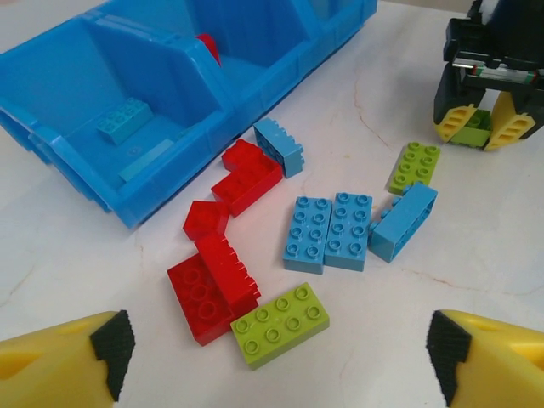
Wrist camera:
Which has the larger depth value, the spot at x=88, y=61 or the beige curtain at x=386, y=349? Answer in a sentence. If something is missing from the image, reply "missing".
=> missing
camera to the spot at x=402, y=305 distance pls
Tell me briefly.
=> About 25 centimetres from the camera.
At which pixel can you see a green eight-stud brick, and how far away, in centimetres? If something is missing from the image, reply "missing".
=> x=280, y=323, 23 centimetres
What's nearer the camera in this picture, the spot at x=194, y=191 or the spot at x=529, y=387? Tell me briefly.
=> The spot at x=529, y=387.
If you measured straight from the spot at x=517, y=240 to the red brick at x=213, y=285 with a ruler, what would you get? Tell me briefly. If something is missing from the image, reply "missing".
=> About 24 centimetres.
